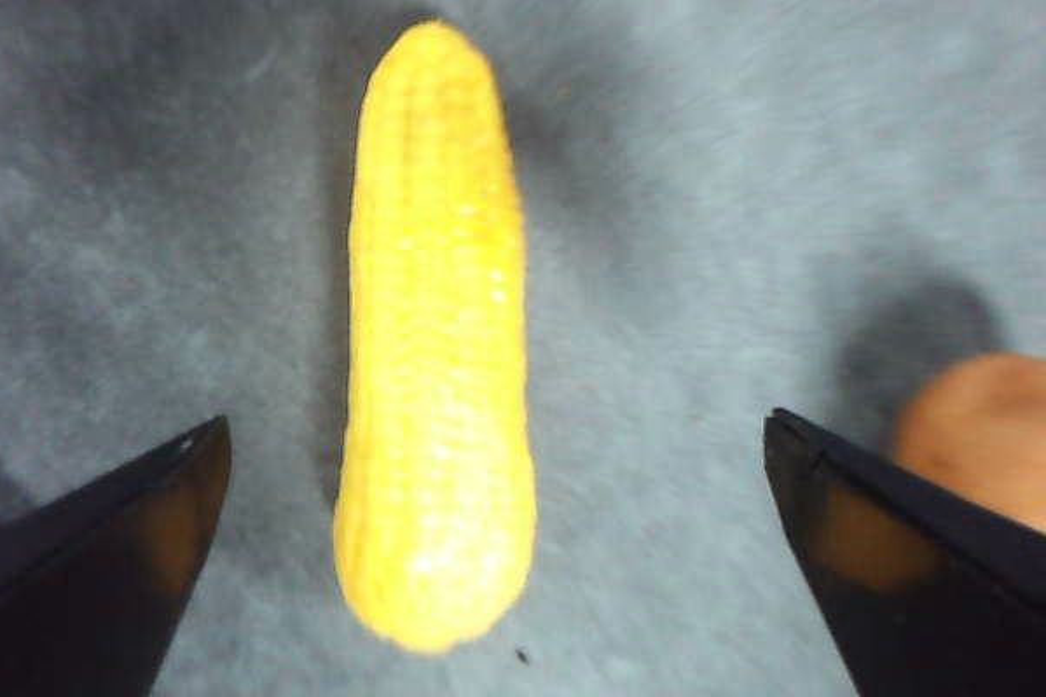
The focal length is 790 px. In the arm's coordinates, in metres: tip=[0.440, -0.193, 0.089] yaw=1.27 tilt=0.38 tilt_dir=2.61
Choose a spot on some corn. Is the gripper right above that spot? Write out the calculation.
Corn: pixel (435, 339)
Spot straight below the gripper: (484, 405)
Offset right in the picture ≈ -0.010 m
Offset up in the picture ≈ 0.014 m
Picture right, in the arm's axes = (cos(yaw), sin(yaw)) = (cos(1.27), sin(1.27)) = (0.296, 0.955)
Picture up, in the arm's axes = (-sin(yaw), cos(yaw)) = (-0.955, 0.296)
Move = offset right × picture right + offset up × picture up = -0.010 × (0.296, 0.955) + 0.014 × (-0.955, 0.296) = (-0.016, -0.005) m
Goal = tip + move = (0.440, -0.193) + (-0.016, -0.005) = (0.424, -0.198) m
Length of the move = √((-0.016)² + (-0.005)²) = 0.017 m
Lined up (within 0.02 m)? 0.017 < 0.02, so yes
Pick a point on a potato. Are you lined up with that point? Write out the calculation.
Potato: pixel (984, 425)
Spot straight below the gripper: (484, 405)
Offset right in the picture ≈ 0.112 m
Offset up in the picture ≈ -0.006 m
Picture right, in the arm's axes = (cos(yaw), sin(yaw)) = (cos(1.27), sin(1.27)) = (0.296, 0.955)
Picture up, in the arm's axes = (-sin(yaw), cos(yaw)) = (-0.955, 0.296)
Move = offset right × picture right + offset up × picture up = 0.112 × (0.296, 0.955) + (-0.006) × (-0.955, 0.296) = (0.039, 0.105) m
Goal = tip + move = (0.440, -0.193) + (0.039, 0.105) = (0.479, -0.088) m
Length of the move = √(0.039² + 0.105²) = 0.112 m
Lined up (within 0.02 m)? 0.112 ≥ 0.02, so no
